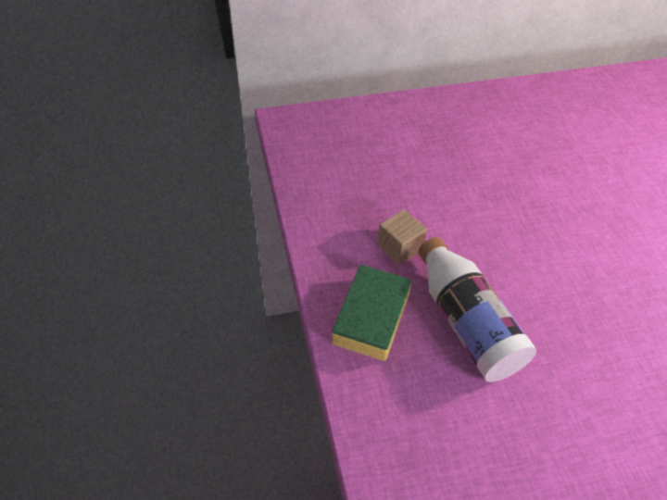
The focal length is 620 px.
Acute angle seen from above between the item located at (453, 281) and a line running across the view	67 deg
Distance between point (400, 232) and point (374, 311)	10 centimetres
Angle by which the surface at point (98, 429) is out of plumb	90 deg
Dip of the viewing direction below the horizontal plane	51 deg
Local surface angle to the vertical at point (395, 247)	0 deg
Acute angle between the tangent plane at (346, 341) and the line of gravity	1 deg
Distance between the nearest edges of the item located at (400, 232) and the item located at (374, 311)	3 centimetres
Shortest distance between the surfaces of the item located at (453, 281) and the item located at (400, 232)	1 centimetre
